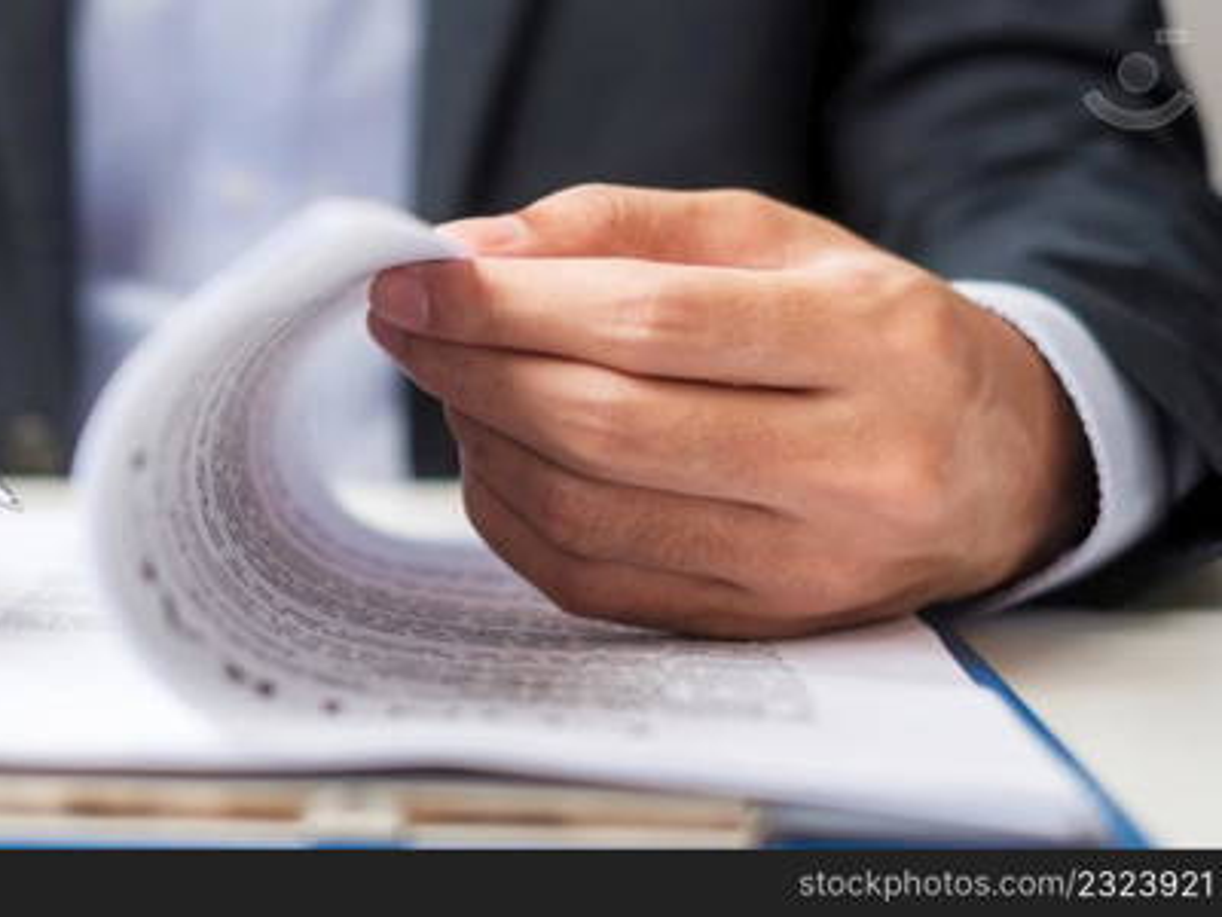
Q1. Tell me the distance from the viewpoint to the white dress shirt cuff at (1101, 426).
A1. The white dress shirt cuff at (1101, 426) is at a depth of 53.7 centimetres.

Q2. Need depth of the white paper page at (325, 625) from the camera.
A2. The camera sees the white paper page at (325, 625) at a depth of 45.0 centimetres.

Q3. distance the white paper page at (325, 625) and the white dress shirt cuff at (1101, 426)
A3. The white paper page at (325, 625) and the white dress shirt cuff at (1101, 426) sit about 17.8 centimetres from each other.

